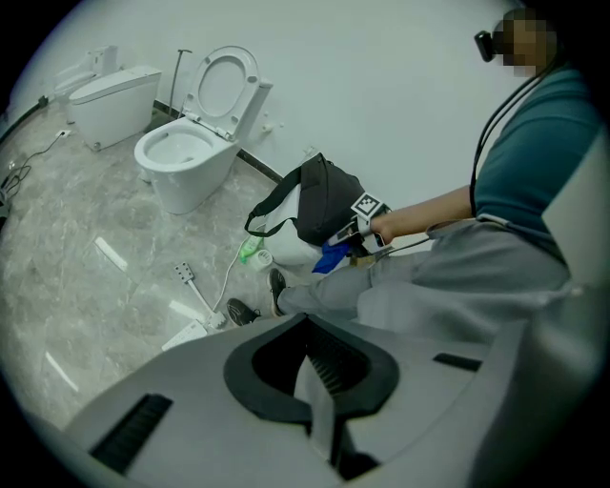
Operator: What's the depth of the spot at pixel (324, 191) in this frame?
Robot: Roughly 0.458 meters
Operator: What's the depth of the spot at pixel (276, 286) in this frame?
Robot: Roughly 0.828 meters
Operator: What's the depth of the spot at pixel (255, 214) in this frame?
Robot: Roughly 0.654 meters
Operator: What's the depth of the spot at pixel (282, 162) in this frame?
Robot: Roughly 1.097 meters
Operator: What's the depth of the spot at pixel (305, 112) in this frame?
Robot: Roughly 0.770 meters
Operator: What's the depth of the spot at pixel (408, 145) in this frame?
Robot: Roughly 0.735 meters
